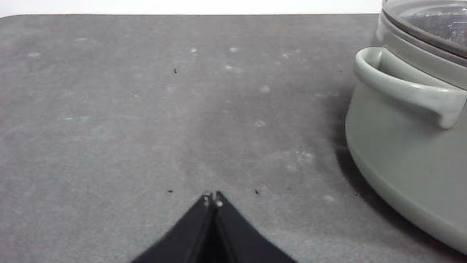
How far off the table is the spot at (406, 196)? 3.7 centimetres
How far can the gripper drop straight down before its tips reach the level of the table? 12.0 centimetres
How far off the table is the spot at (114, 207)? 0.0 centimetres
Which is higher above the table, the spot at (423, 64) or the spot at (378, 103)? The spot at (423, 64)
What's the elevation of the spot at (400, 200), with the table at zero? 3.0 centimetres
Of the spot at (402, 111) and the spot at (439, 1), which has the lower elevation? The spot at (402, 111)
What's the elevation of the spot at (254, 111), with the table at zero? 0.0 centimetres
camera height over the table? 21.2 centimetres
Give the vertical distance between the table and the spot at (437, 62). 12.9 centimetres
